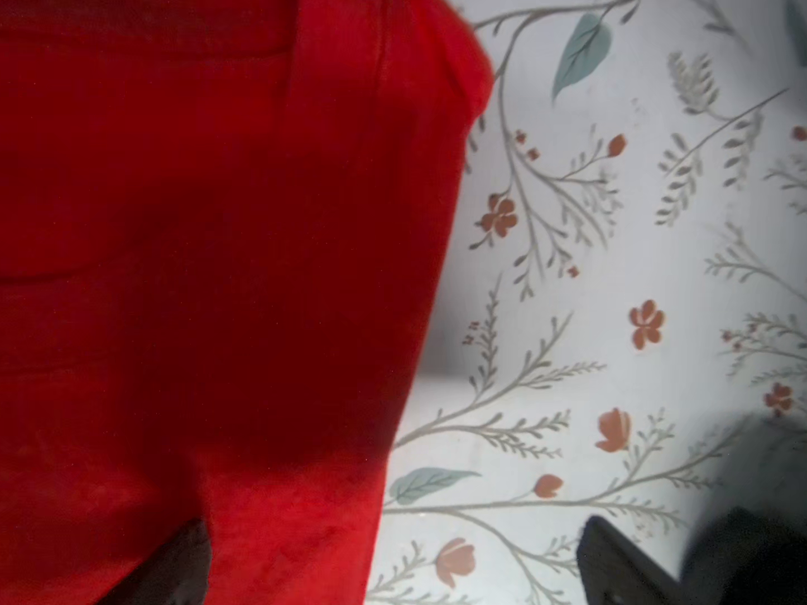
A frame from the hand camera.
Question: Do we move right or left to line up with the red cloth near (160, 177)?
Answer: Left, no doubt.

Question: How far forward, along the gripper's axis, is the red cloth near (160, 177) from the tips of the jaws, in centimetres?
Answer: About 3.5 cm along the axis.

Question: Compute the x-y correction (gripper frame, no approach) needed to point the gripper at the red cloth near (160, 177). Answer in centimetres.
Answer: Go 5.5 cm left and 7.7 cm up.

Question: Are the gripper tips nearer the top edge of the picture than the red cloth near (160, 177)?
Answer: No.

